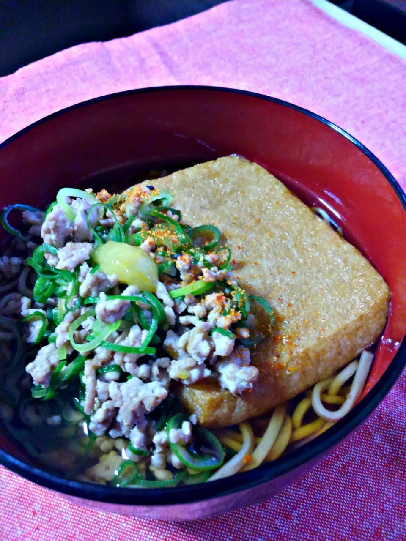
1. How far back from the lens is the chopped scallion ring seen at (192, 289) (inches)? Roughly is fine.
About 9 in.
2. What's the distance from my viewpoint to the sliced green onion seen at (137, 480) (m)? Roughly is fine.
About 0.20 m.
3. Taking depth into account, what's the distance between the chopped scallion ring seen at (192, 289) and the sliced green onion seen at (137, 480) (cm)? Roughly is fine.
About 6 cm.
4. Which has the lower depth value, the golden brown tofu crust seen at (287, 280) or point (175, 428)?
Point (175, 428).
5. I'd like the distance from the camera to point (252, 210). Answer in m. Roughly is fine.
About 0.26 m.
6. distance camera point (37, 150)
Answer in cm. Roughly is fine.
About 26 cm.
